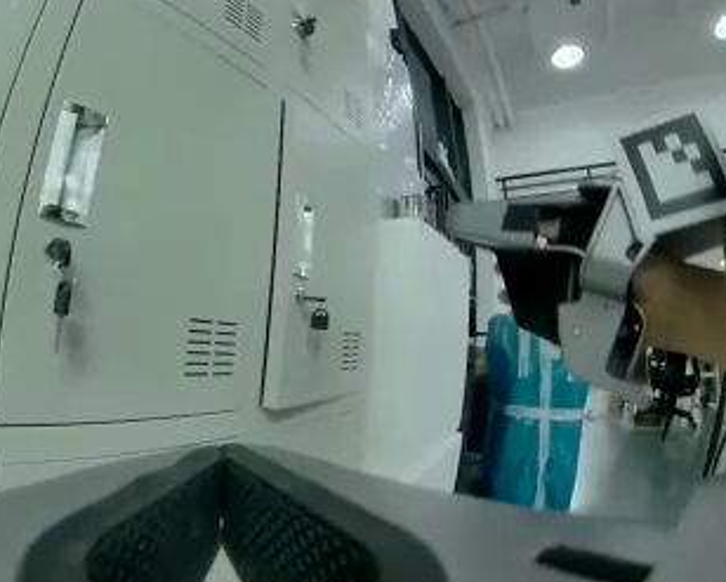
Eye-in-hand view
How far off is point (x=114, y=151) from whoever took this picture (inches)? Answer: Roughly 9.4 inches.
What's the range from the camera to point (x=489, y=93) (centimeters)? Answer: Maybe 576.2 centimeters.
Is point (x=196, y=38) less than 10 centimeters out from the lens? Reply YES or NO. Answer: NO
